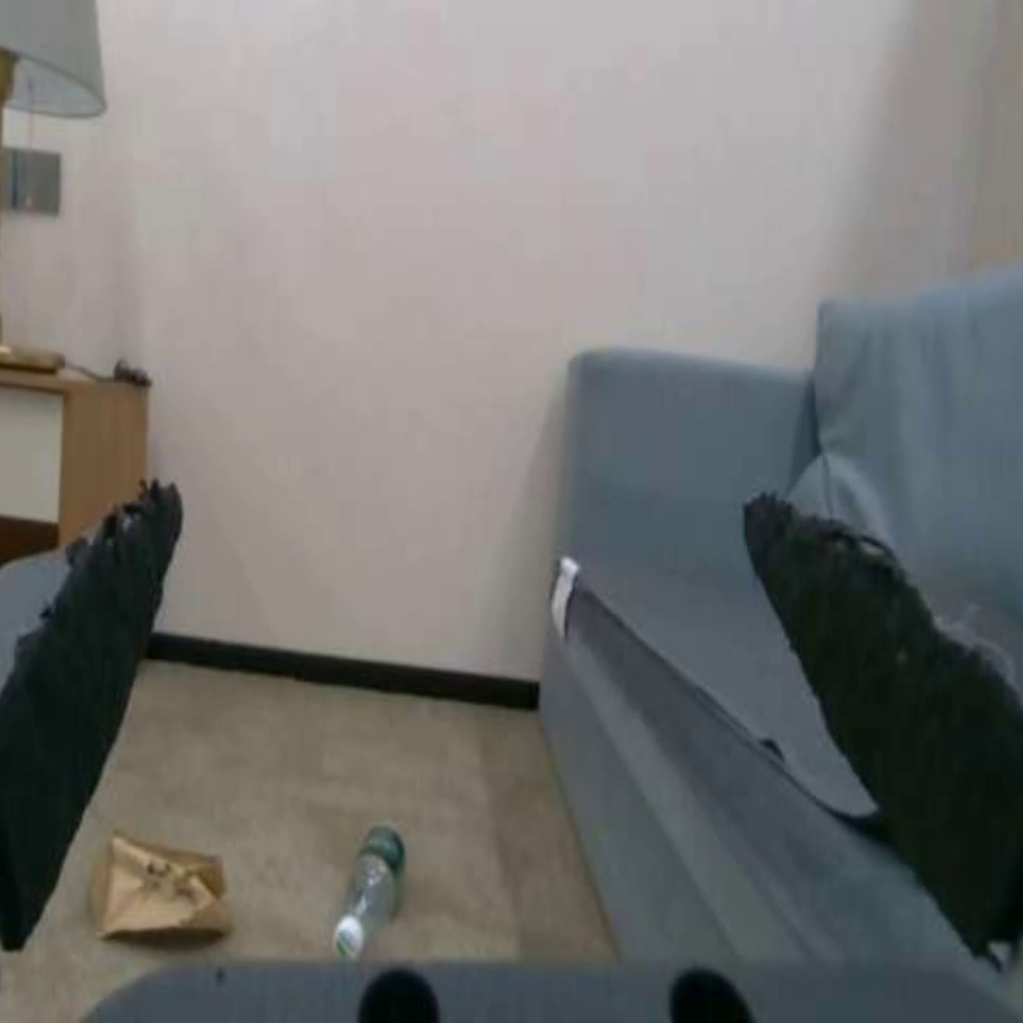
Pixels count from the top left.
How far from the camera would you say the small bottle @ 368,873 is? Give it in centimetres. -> About 83.0cm
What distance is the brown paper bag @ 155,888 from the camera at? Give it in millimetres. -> About 756mm
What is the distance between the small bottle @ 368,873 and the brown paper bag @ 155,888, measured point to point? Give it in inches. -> About 9.6in
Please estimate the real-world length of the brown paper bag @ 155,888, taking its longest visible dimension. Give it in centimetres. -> About 15.6cm
